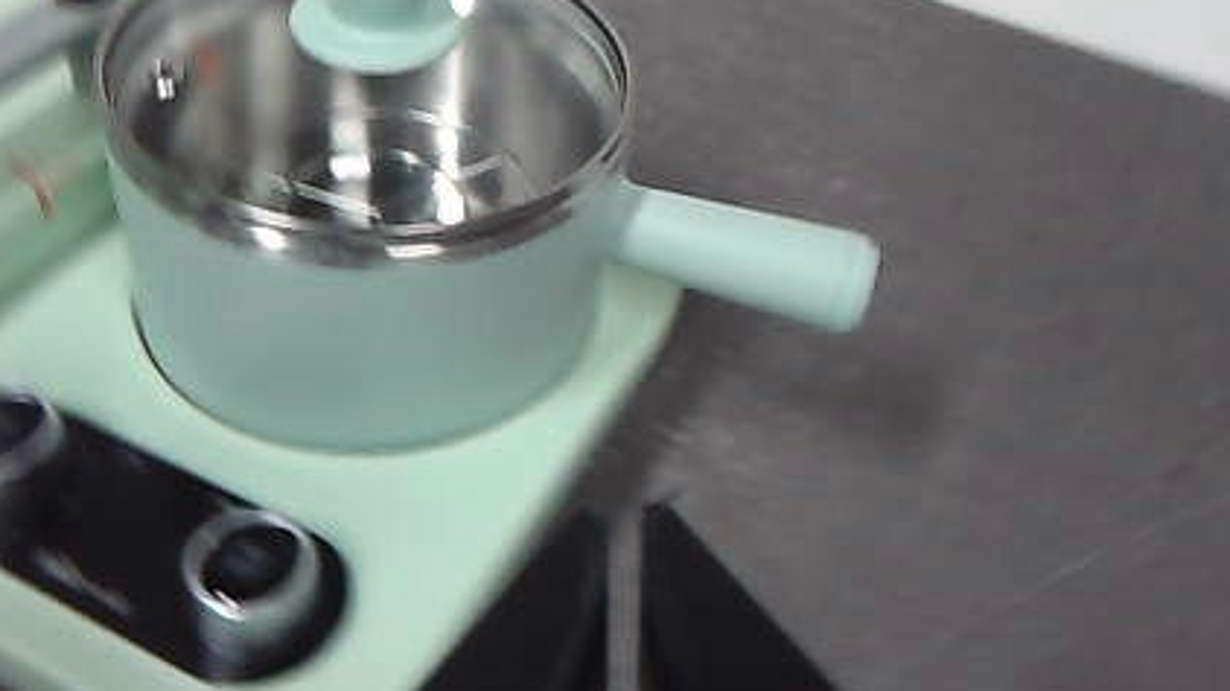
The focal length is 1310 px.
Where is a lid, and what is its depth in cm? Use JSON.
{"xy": [292, 94], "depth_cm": 43.7}
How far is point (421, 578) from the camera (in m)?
0.37
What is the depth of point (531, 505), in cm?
39.5
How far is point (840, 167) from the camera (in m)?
0.63
